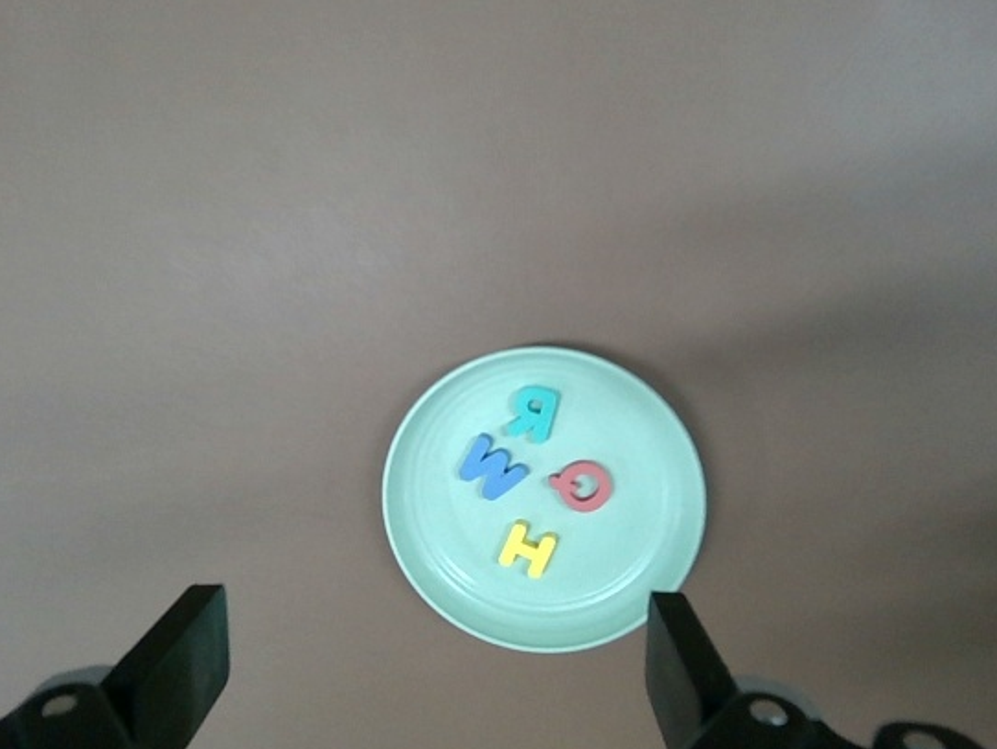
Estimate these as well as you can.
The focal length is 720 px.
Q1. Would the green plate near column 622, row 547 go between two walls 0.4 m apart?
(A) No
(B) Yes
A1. B

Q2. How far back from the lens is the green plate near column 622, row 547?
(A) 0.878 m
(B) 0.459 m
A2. B

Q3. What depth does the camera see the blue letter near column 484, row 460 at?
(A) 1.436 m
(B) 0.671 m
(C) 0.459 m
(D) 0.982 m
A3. C

